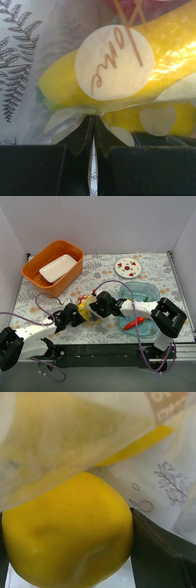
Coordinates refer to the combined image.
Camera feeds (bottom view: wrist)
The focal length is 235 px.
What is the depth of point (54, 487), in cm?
12.0
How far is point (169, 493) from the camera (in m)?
0.144
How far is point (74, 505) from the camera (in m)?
0.110
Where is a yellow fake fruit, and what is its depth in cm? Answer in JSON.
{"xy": [68, 529], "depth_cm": 10.6}
